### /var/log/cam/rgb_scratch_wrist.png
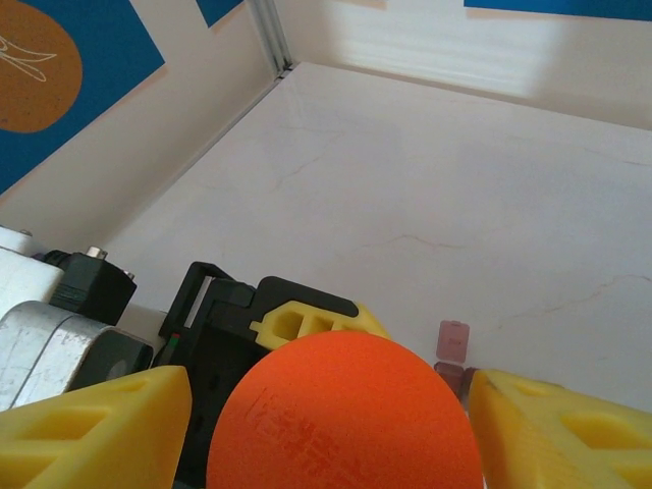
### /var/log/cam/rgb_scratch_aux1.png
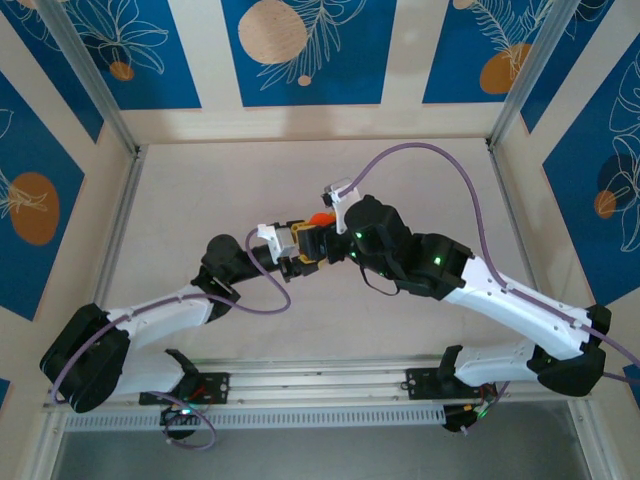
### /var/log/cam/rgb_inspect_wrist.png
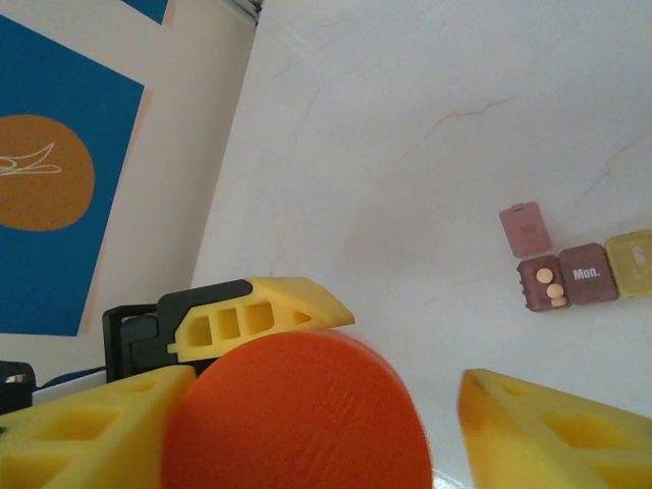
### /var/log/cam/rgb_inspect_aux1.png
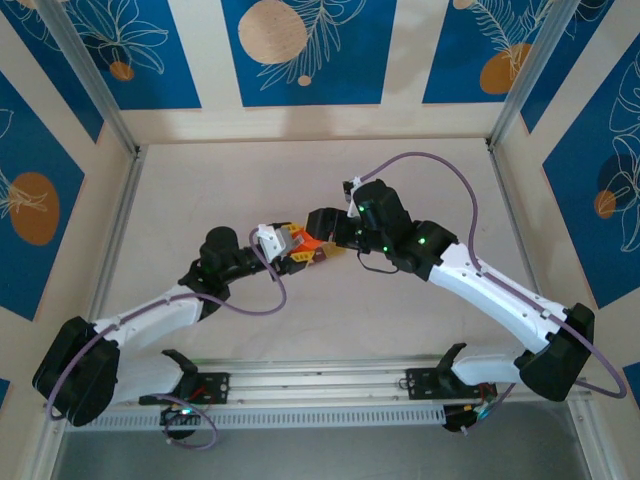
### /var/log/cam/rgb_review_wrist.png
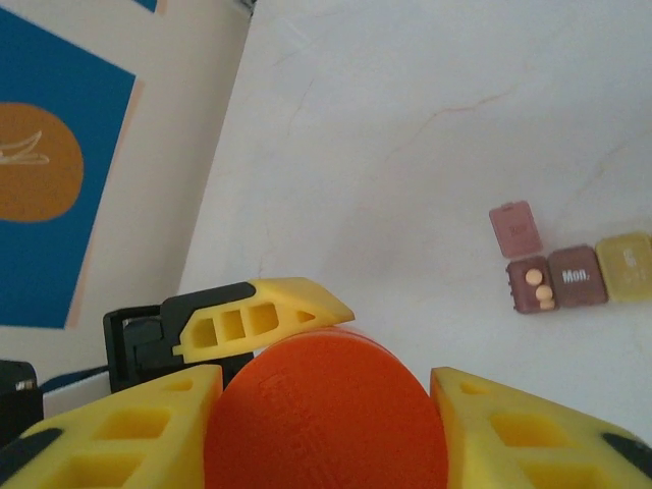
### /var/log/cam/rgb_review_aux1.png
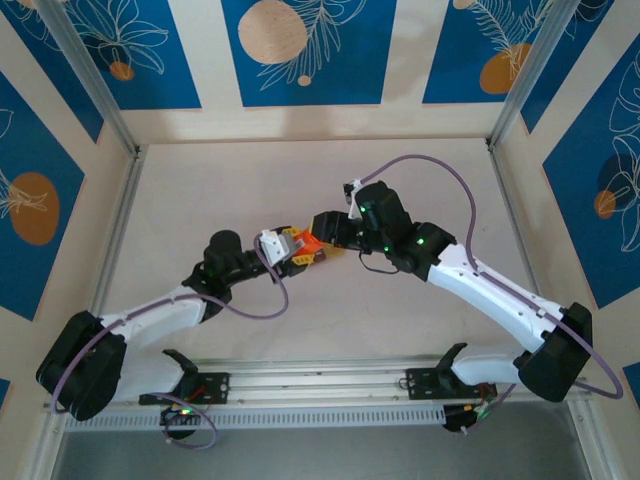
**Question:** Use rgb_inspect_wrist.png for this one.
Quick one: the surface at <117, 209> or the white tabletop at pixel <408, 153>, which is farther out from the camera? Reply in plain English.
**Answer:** Comparing how far the white tabletop at pixel <408, 153> and the surface at <117, 209> are from the camera, the farther is the surface at <117, 209>.

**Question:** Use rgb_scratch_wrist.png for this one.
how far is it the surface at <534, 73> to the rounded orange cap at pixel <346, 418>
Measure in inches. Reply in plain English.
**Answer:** The distance from the surface at <534, 73> to the rounded orange cap at pixel <346, 418> is 25.7 inches.

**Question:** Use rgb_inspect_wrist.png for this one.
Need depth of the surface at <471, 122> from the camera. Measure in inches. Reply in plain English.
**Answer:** Looking through the camera, the surface at <471, 122> is about 14.9 inches away.

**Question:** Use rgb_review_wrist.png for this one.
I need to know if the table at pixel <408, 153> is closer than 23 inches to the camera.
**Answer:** yes

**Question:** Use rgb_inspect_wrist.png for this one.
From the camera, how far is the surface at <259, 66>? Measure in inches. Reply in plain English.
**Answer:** The z-distance from the camera to the surface at <259, 66> is 26.2 inches.

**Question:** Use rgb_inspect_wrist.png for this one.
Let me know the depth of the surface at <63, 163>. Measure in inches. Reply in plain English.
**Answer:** The surface at <63, 163> lies at roughly 22.8 inches from the camera.

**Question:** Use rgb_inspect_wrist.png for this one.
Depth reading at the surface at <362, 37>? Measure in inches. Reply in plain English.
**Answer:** Looking through the camera, the surface at <362, 37> is about 20.1 inches away.

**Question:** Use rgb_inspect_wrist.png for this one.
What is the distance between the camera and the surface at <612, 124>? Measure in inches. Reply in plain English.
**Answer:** The surface at <612, 124> sits 11.7 inches from the camera.

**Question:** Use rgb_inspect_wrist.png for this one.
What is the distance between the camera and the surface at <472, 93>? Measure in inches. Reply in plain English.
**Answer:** By my estimate, the surface at <472, 93> is 15.1 inches from the camera.

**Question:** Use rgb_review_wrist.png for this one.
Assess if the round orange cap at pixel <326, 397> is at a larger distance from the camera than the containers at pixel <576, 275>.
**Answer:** no

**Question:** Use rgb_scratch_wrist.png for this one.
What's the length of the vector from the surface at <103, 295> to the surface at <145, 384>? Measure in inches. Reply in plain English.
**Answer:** The surface at <103, 295> and the surface at <145, 384> are 1.5 inches apart.

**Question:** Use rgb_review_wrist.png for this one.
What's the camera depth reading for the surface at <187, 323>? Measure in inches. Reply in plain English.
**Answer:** The distance from the camera to the surface at <187, 323> is 5.9 inches.

